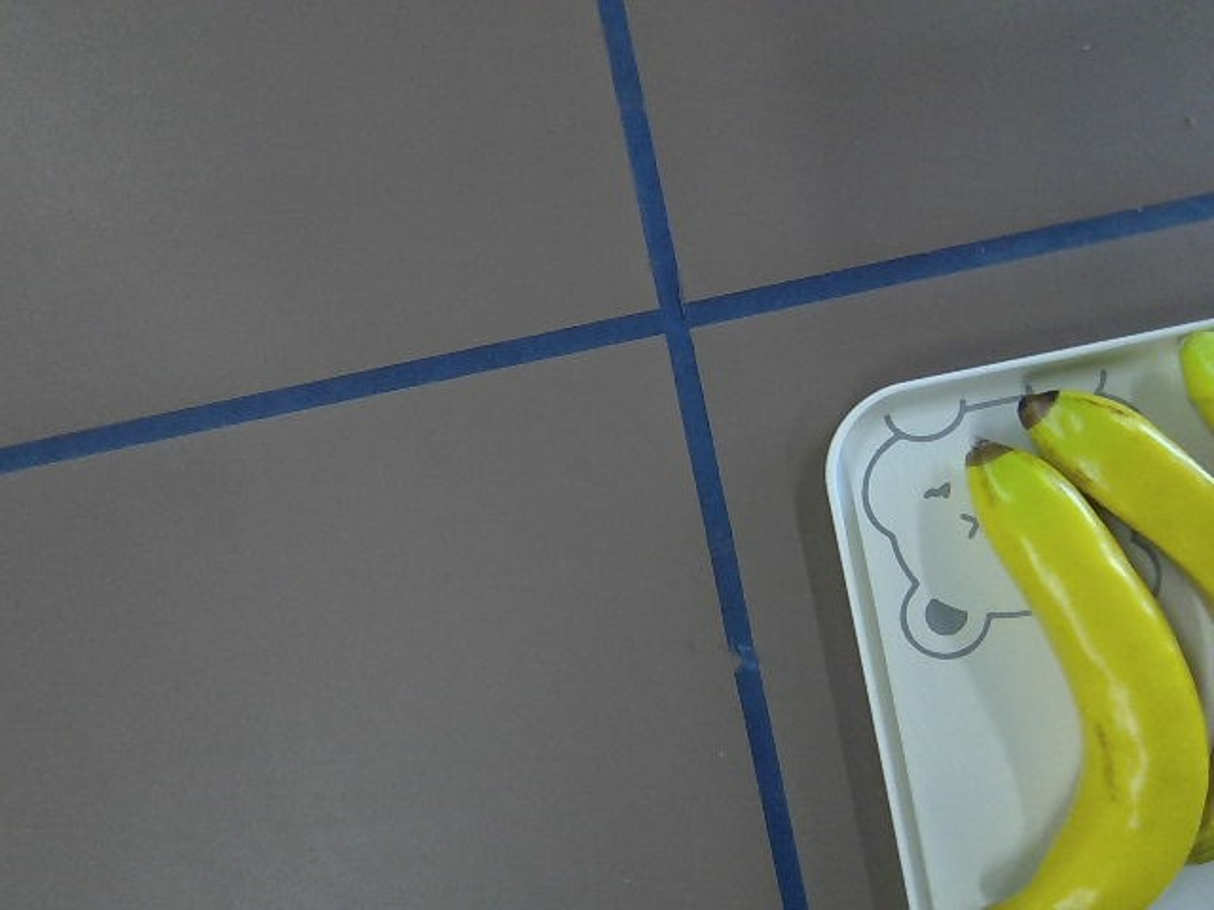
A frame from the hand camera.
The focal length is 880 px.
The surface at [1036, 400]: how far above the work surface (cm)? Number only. 1.6
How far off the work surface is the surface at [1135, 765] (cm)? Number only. 3.1
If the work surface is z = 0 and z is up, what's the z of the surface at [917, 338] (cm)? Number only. 0.0
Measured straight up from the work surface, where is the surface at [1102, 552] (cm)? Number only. 3.0
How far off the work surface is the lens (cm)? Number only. 34.2
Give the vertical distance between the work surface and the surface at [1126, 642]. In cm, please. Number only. 3.1
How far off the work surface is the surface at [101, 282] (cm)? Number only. 0.0
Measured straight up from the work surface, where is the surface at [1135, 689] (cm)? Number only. 3.1
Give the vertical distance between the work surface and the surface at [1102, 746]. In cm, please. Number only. 2.5
